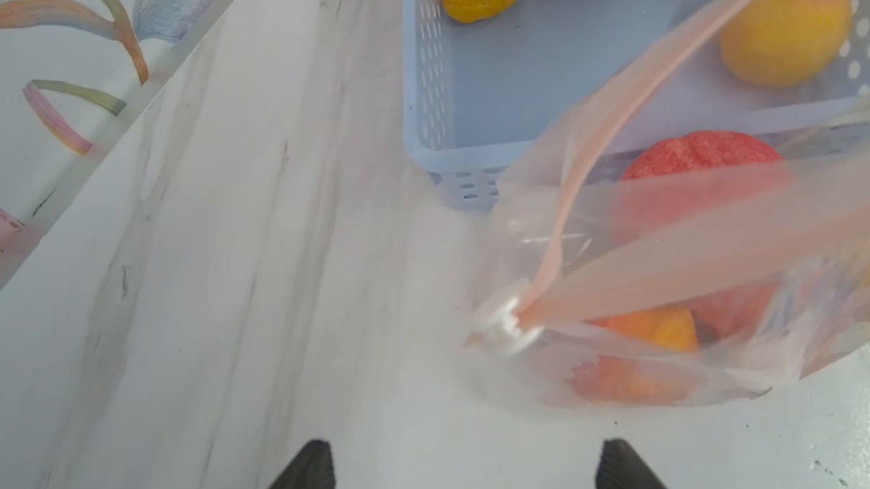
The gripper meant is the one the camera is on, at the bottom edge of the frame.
What's the sideways correction so the jaws line up with the peach seen at (787, 32), in cm?
Answer:
16.6 centimetres right.
how far the basket seen at (497, 77) from gripper fingers
[cm]
Answer:
24.7 centimetres.
How far back from the lens is the peach seen at (787, 32), in cm?
Answer:
23.3 centimetres.
